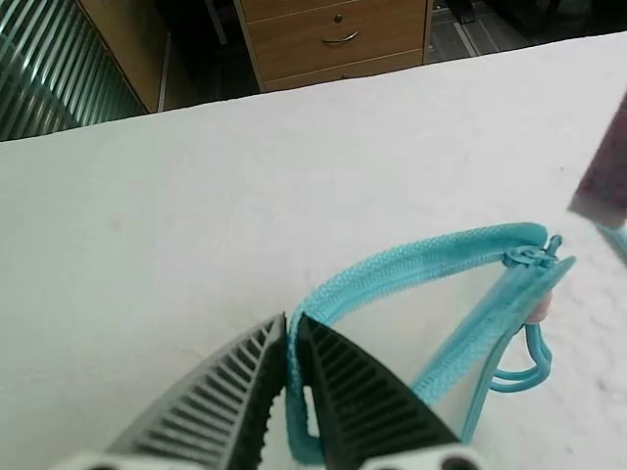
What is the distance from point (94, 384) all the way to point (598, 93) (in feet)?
1.617

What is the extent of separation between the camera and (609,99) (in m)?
0.404

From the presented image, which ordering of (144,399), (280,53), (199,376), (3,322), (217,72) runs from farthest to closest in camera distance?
(217,72) → (280,53) → (3,322) → (144,399) → (199,376)

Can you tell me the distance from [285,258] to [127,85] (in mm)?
986

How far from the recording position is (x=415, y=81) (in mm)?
442

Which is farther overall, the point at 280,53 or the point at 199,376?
the point at 280,53

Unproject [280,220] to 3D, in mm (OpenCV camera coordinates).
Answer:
(-29, -13, 379)

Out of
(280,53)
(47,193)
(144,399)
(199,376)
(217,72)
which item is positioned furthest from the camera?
(217,72)

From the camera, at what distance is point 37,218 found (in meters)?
0.411

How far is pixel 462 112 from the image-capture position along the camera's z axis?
1.366ft

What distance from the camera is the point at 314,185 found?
39.3 centimetres

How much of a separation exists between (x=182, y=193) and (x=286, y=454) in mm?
240

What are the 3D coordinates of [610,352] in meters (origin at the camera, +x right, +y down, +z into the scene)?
(0.198, 0.078, 0.296)

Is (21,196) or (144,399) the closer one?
(144,399)

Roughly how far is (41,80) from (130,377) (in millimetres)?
746

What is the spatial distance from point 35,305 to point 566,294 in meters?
0.413

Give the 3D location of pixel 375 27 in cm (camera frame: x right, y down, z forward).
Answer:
(16.3, -55.8, 119.3)

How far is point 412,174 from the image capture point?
1.271 feet

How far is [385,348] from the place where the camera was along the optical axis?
1.033ft

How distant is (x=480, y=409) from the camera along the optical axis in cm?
28.1

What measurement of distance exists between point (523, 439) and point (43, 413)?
32.8 cm

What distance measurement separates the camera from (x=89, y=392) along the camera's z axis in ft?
1.058

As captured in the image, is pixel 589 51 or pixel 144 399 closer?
pixel 144 399
